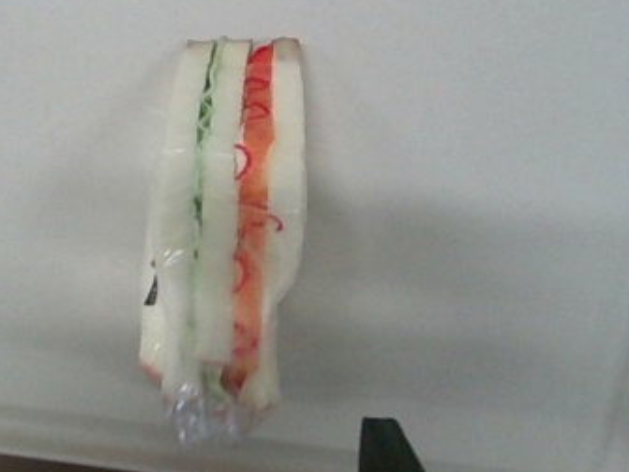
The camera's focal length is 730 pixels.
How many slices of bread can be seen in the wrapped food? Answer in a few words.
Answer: Three slices
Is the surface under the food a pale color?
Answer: Yes, the surface is a pale whitish grey.
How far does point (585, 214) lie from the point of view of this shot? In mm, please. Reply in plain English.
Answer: The depth is 325 mm.
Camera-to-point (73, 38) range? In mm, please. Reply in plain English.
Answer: Maybe 282 mm.
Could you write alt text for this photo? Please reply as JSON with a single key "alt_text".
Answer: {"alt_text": "A sandwich in clear plastic wrap with green and orange-red fillings, lying on a pale surface."}
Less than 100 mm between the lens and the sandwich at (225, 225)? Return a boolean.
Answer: false
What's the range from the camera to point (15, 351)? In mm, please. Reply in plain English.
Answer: 314 mm from the camera.
